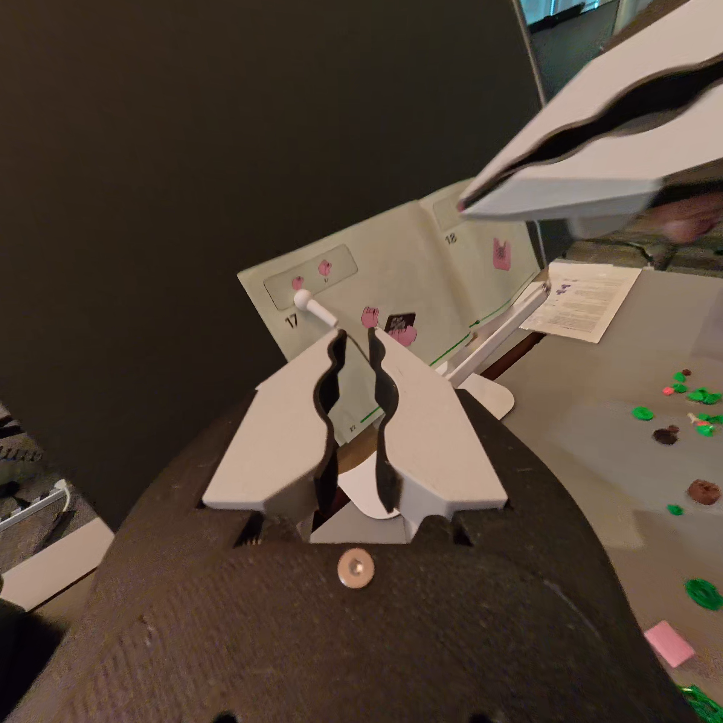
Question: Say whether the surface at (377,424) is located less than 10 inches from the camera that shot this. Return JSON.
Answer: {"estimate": true}

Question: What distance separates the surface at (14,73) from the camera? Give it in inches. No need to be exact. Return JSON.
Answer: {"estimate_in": 4}

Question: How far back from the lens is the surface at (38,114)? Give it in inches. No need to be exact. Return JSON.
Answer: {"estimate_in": 4}

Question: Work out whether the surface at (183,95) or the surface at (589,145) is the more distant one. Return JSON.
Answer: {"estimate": "surface at (183,95)"}

